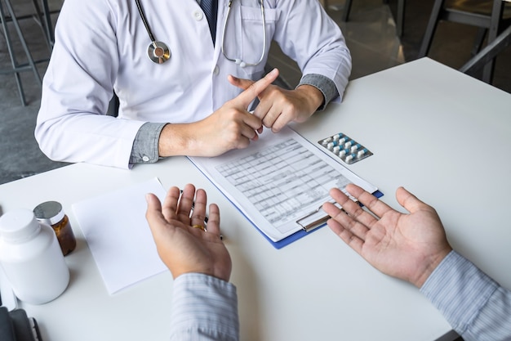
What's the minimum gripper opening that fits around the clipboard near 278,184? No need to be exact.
around 22 cm
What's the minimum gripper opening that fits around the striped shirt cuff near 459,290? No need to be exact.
around 11 cm
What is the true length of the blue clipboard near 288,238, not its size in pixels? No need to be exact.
around 32 cm
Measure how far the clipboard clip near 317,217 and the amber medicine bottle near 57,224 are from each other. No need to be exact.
around 42 cm
